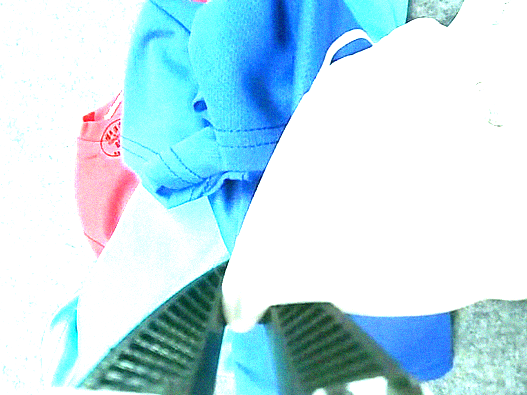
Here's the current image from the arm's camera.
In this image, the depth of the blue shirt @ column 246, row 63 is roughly 5.9 inches.
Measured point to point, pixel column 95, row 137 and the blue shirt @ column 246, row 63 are 6.7 inches apart.
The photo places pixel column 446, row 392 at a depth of 9.5 inches.
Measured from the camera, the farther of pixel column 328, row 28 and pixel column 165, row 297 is pixel column 165, row 297.
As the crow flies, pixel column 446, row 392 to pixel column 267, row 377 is 5.3 inches.
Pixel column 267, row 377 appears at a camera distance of 6.8 inches.
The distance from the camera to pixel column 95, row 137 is 11.1 inches.
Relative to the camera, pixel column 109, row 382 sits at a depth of 3.3 inches.
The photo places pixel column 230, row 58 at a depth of 5.9 inches.
